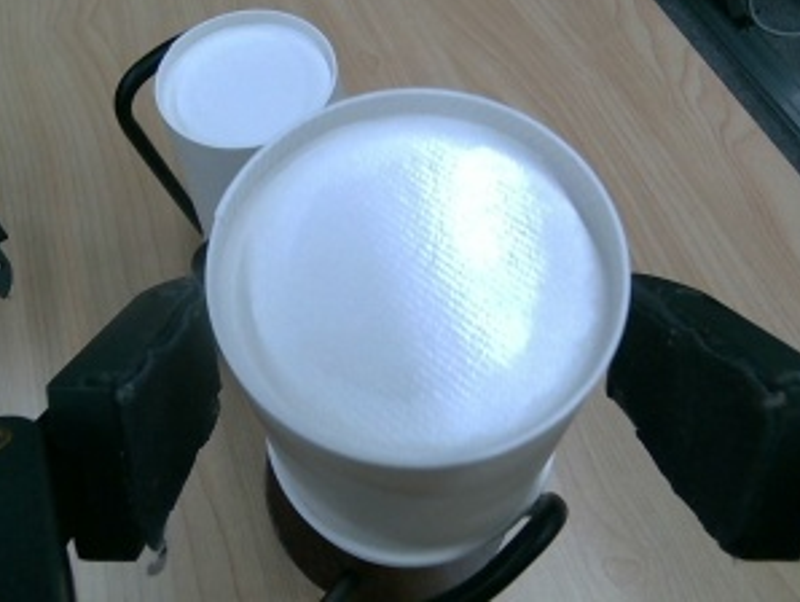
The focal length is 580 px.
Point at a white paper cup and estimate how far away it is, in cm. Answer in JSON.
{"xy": [417, 270], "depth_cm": 8.6}
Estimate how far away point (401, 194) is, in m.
0.09
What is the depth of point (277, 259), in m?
0.09
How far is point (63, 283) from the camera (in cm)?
31.1
